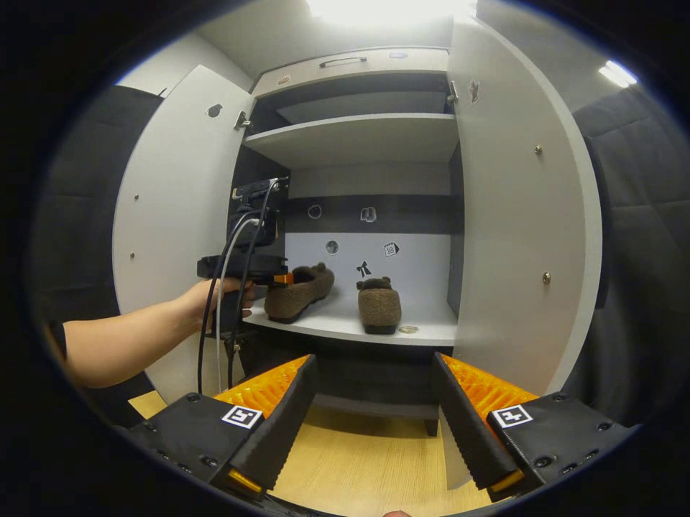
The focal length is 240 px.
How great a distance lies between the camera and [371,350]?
24.43 inches

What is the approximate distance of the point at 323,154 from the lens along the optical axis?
1.915 ft

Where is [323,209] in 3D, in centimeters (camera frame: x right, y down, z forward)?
(-6.9, -17.4, 70.6)

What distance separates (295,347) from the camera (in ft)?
2.118

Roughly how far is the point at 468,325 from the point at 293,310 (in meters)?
0.317

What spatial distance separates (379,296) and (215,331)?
268mm

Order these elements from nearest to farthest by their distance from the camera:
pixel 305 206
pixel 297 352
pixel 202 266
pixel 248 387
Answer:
pixel 248 387 → pixel 202 266 → pixel 297 352 → pixel 305 206

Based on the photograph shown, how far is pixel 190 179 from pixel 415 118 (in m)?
0.451

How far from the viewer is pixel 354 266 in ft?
2.253

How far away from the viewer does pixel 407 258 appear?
64.3 cm

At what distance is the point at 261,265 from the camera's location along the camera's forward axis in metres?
0.328

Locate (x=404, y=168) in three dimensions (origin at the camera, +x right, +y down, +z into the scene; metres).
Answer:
(0.172, -0.312, 0.632)

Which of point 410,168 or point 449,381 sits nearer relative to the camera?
point 449,381

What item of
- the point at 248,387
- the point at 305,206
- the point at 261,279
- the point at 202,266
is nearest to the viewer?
the point at 248,387

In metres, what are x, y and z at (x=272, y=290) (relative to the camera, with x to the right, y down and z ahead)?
(-0.147, 0.071, 0.440)

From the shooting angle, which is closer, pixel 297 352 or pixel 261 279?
pixel 261 279

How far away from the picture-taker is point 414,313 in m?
0.485

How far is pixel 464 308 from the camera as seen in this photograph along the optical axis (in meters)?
0.303

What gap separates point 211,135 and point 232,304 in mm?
386

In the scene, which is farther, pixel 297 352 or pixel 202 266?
pixel 297 352

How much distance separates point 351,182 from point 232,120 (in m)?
0.416

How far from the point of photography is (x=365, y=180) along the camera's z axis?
2.188 feet

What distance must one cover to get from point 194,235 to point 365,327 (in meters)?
0.373
